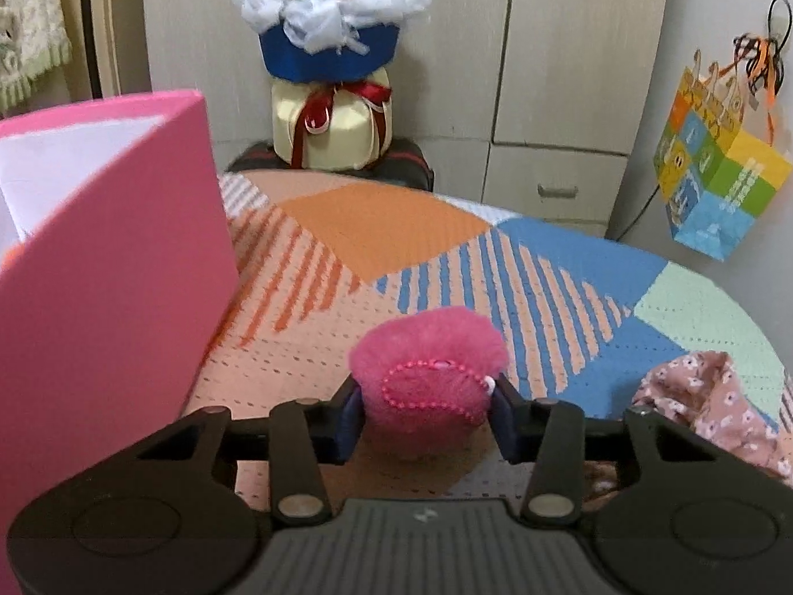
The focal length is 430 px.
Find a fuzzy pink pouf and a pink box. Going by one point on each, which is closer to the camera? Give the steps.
Fuzzy pink pouf: pixel (424, 371), depth: about 13.1 cm
Pink box: pixel (92, 296), depth: about 10.1 cm
Comparison: 10.1 < 13.1
Closer to the camera: pink box
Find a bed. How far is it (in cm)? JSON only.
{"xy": [436, 227], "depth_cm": 30.5}
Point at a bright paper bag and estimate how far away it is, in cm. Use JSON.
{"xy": [716, 182], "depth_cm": 45.4}
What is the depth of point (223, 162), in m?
0.80
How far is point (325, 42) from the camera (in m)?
0.45
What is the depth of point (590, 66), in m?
0.74
